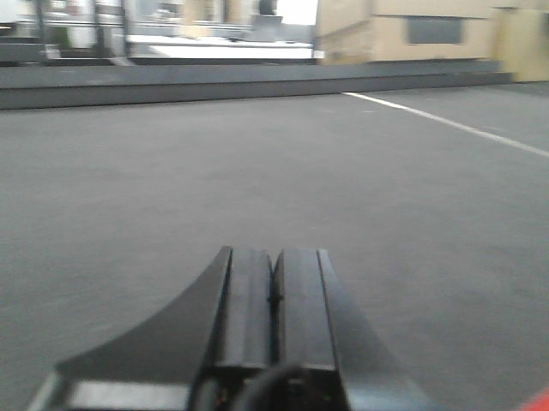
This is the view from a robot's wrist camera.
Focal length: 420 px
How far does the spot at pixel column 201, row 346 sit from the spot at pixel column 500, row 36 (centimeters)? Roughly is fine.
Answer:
163 cm
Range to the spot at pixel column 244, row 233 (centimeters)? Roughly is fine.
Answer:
43 cm
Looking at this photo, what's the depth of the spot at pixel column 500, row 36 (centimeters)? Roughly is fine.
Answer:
140 cm
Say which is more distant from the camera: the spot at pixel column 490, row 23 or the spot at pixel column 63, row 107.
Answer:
the spot at pixel column 490, row 23
